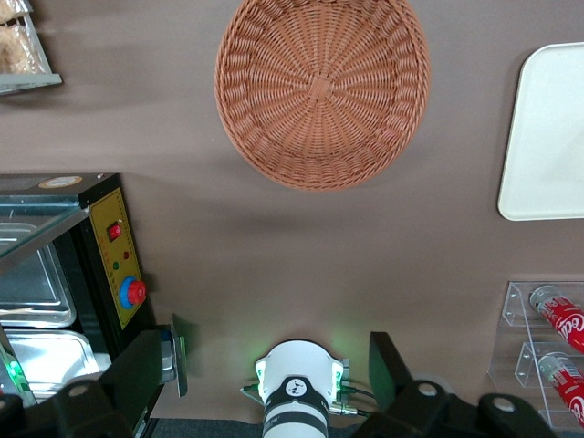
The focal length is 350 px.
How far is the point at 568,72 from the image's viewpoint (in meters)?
0.50

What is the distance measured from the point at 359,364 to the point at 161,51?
0.70 meters

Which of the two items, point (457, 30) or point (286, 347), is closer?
point (457, 30)

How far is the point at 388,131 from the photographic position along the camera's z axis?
1.742 feet

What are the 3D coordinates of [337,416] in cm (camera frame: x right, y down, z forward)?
(10.1, 45.7, 83.4)

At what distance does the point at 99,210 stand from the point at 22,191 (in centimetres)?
11.6

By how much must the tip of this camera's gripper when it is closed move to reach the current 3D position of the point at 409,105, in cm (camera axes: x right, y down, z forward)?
(17.6, -22.1, 33.9)

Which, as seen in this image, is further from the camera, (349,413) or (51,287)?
(349,413)

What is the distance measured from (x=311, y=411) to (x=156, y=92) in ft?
1.90

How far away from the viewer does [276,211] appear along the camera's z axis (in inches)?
24.69

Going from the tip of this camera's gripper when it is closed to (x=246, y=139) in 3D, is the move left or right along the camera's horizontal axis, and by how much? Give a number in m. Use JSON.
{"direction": "left", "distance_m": 0.061}

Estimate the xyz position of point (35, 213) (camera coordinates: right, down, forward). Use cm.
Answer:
(-38.3, -1.6, 52.0)

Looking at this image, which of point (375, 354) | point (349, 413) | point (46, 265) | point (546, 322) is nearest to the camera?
point (375, 354)

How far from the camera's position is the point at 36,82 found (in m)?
0.52

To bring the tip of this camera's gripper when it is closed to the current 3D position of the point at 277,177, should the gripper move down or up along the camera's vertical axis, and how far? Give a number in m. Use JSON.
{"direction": "up", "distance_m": 0.124}

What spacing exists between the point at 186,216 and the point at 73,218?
0.617 feet

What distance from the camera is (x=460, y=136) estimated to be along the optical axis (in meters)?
0.55

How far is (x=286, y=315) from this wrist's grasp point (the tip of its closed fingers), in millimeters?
573

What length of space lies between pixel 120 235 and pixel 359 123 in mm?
441

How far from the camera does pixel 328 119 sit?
1.786 ft

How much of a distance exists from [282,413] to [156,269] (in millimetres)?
355

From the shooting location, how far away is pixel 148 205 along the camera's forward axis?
638 millimetres

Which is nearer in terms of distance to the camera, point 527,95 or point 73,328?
point 527,95

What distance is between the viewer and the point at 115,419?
0.290 ft

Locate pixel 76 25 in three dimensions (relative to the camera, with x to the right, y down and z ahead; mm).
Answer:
(-324, -295, 523)

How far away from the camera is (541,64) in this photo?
19.72 inches

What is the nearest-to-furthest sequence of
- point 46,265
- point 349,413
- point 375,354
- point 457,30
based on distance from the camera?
point 375,354 → point 457,30 → point 46,265 → point 349,413
